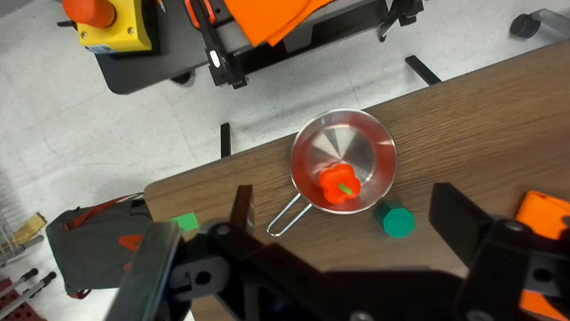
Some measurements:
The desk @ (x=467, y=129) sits 44.0 centimeters from the camera.
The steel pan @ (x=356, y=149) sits 44.8 centimeters from the camera.
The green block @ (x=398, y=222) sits 41.5 centimeters from the camera.
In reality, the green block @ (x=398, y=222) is 5.5 centimeters wide.
